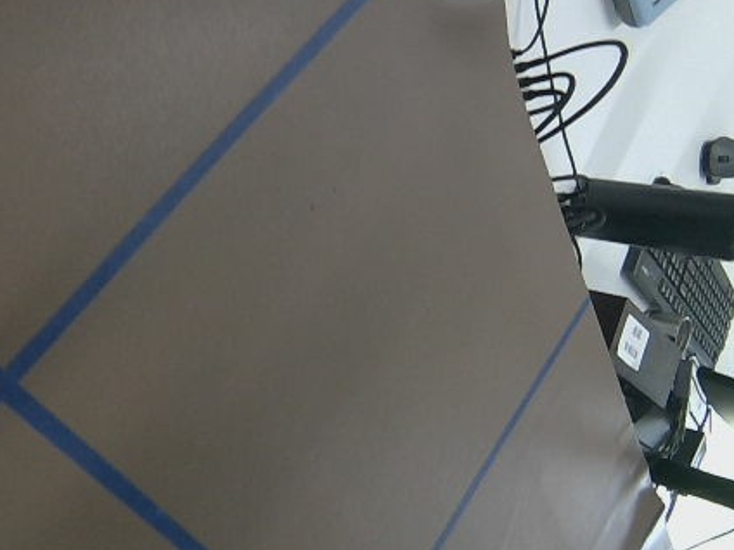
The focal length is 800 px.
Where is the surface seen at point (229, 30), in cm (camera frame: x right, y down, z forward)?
(-6.9, -12.3, 39.7)

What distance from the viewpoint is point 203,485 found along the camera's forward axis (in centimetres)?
44.4

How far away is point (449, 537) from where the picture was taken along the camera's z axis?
0.66m

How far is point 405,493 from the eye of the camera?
1.969 feet

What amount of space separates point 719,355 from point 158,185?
47.89 inches

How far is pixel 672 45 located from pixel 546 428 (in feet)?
1.89

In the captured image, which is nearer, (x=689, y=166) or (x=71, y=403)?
(x=71, y=403)

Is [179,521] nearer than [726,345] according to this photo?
Yes

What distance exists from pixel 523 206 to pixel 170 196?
13.35 inches

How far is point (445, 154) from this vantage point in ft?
1.82

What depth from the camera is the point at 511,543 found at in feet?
2.45

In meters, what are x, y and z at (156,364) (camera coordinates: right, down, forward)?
(-0.107, 0.045, 0.403)

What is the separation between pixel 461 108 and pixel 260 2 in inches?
7.63

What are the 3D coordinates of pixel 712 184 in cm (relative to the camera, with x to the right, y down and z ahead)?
(51.9, -13.8, 125.1)

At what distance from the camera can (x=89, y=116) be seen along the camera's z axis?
1.140 feet

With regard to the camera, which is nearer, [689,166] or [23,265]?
[23,265]

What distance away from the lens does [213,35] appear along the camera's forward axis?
390mm

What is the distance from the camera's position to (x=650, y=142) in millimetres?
1060

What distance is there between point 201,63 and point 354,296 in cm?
18.6

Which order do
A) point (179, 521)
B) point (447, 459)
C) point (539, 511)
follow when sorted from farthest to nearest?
point (539, 511) > point (447, 459) > point (179, 521)

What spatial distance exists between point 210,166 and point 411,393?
25.0 cm

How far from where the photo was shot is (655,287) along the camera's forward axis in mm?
1120

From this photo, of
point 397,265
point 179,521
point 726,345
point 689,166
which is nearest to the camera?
point 179,521
